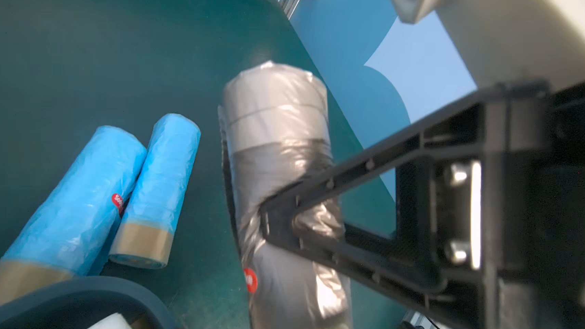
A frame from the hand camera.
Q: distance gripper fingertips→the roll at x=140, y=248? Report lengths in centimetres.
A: Close to 15.2 centimetres.
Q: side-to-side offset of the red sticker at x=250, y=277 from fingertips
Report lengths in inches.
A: 0.6 inches left, more or less.
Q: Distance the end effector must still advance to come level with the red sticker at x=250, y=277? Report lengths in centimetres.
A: The red sticker at x=250, y=277: 1.3 centimetres.
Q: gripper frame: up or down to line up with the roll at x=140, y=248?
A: Go down.
